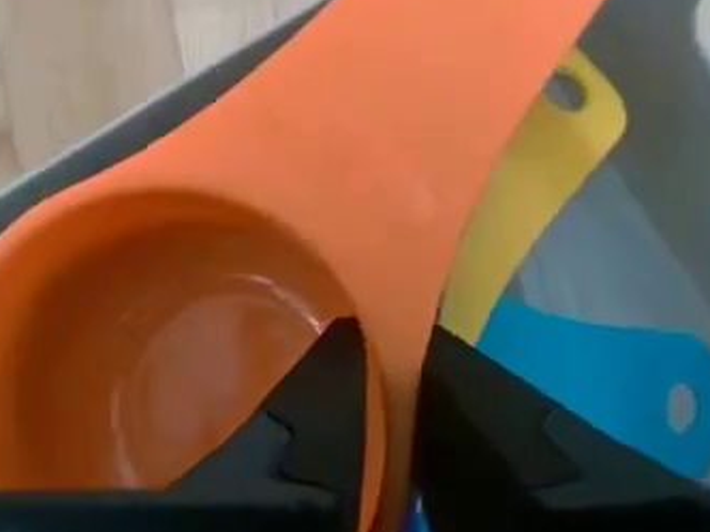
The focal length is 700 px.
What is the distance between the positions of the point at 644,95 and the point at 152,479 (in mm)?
128

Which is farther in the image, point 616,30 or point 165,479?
point 616,30

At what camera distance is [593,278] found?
18.2cm

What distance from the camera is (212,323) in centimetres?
12.0

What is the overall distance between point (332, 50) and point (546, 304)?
0.105 metres

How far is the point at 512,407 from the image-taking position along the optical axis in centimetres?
8.0

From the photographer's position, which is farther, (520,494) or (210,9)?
(210,9)

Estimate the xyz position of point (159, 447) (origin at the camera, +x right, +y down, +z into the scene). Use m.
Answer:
(-0.034, 0.032, 0.119)

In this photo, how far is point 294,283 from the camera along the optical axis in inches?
4.55

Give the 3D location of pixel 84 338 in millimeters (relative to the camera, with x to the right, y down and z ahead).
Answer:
(-46, 12, 115)

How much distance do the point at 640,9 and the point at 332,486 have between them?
4.87 inches

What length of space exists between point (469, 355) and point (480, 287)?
2.3 cm

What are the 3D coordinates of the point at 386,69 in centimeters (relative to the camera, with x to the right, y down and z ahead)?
(0.4, -2.9, 10.1)

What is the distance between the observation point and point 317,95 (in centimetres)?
10.0

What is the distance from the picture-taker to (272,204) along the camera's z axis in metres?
0.096

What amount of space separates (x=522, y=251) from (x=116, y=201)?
0.224 ft

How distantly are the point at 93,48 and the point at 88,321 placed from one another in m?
0.097

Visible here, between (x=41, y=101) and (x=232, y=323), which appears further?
(x=41, y=101)

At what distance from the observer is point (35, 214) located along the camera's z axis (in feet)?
0.321

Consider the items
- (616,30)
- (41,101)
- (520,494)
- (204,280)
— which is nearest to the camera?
(520,494)

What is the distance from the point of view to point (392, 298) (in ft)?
0.306

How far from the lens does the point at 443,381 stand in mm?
87

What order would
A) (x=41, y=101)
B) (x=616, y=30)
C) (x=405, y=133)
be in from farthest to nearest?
(x=41, y=101) → (x=616, y=30) → (x=405, y=133)
